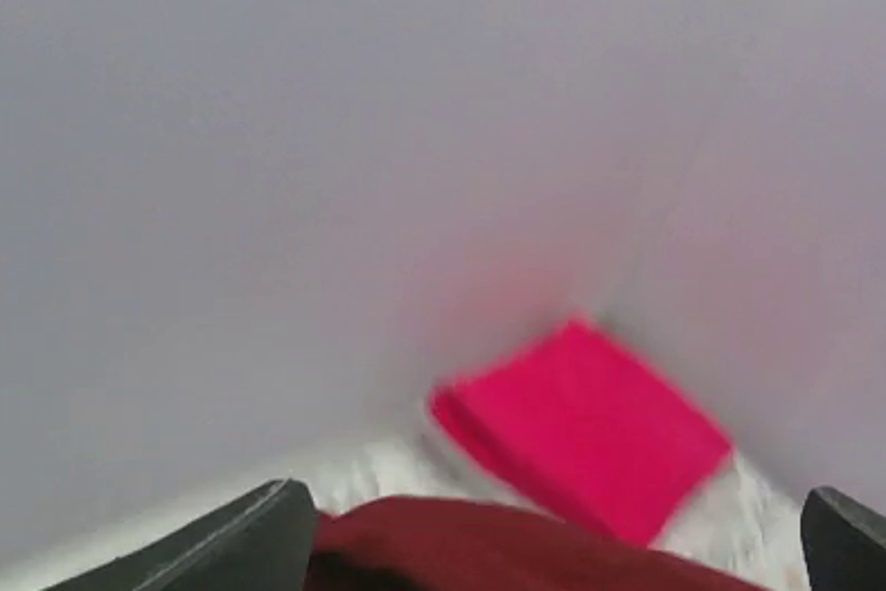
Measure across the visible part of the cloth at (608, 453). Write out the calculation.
Real span ~ 20.7 cm
Opposite edges: (501, 364), (675, 509)
Apparent span = sqrt((675 - 501)**2 + (509 - 364)**2) = 226 px
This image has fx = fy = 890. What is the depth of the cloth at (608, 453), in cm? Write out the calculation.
Distance = focal length * real span / apparent span = 890 * 20.7 / 226 = 81.5 cm
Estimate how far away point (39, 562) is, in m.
0.58
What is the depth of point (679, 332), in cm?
97.5
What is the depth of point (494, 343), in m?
0.85
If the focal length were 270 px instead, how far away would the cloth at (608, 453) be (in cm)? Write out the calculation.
Distance = focal length * real span / apparent span = 270 * 20.7 / 226 = 24.7 cm
